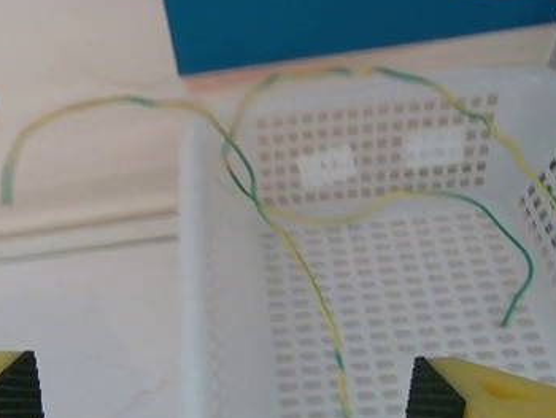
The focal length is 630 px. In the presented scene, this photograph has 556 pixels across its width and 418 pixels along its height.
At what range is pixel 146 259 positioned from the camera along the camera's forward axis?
46.8cm

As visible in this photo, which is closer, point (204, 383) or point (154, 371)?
point (204, 383)

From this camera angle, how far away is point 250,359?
384mm

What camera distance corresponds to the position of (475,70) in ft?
1.395

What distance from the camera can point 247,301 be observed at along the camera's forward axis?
0.410 meters

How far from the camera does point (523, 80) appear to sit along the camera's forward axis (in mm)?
422

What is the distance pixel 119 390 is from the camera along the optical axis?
0.412 m

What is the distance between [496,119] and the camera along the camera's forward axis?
440 millimetres

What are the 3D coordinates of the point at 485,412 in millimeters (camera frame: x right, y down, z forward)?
(24, 23, 77)

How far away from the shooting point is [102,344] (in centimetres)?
43.0

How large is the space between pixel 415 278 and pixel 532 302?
0.075 meters

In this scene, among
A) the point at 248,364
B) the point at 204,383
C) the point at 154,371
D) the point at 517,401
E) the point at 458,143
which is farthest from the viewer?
the point at 458,143

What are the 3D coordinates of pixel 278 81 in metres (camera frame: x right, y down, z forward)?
(0.000, -0.085, 0.416)

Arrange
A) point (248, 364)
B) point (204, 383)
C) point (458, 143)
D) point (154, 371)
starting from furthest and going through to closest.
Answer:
point (458, 143)
point (154, 371)
point (248, 364)
point (204, 383)

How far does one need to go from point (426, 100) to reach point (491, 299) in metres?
0.140

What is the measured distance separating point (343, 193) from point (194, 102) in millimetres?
131

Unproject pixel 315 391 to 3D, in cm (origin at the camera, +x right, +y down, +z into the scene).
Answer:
(2.2, 11.4, 40.5)

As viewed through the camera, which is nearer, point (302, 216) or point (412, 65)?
point (412, 65)

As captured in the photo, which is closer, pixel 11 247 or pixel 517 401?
pixel 517 401

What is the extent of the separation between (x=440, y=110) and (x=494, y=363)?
0.166m

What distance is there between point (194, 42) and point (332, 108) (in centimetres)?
10.5

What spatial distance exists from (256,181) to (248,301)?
0.087 meters

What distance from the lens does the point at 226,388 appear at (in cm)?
33.2
